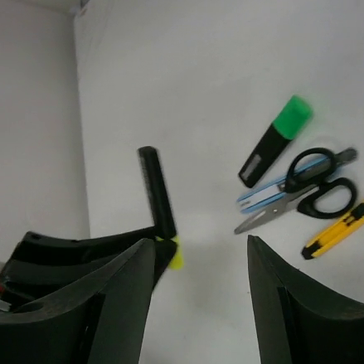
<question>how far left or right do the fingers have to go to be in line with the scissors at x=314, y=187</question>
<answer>9.7 cm right</answer>
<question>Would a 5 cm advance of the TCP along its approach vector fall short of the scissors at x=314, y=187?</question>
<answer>Yes</answer>
